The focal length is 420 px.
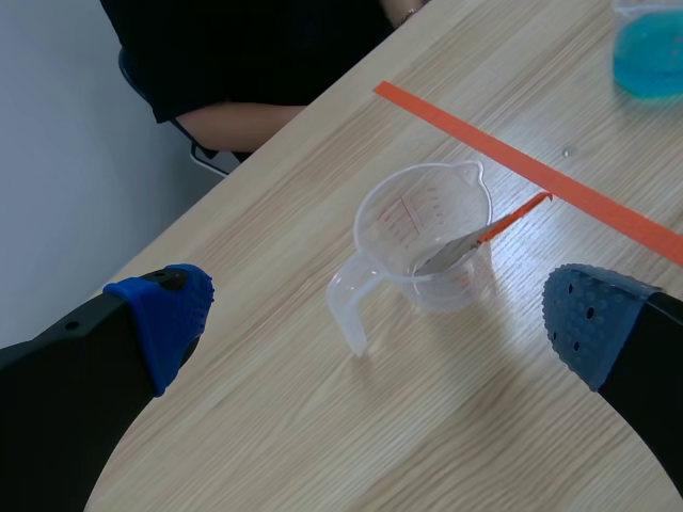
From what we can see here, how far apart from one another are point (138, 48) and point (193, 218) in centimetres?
25.4

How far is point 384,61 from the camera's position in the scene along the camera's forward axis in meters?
0.519

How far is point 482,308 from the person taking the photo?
1.055 feet

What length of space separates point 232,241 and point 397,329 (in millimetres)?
226

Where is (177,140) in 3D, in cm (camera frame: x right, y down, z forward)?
(-33.1, -24.8, 83.1)

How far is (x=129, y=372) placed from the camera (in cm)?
8.4

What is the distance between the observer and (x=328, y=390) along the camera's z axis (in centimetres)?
33.9

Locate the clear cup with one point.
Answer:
(427, 240)

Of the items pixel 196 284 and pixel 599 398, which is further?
pixel 599 398

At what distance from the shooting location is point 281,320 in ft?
1.282

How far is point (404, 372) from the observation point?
1.054 feet

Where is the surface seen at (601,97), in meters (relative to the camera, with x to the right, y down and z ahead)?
(0.229, -0.149, 0.370)

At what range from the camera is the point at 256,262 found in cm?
43.9

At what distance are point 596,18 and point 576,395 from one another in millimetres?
378

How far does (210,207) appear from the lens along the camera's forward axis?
0.515 metres

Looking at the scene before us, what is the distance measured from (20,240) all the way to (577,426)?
70.1 cm

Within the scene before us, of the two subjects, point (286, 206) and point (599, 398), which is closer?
point (599, 398)

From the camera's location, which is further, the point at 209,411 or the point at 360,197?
the point at 360,197
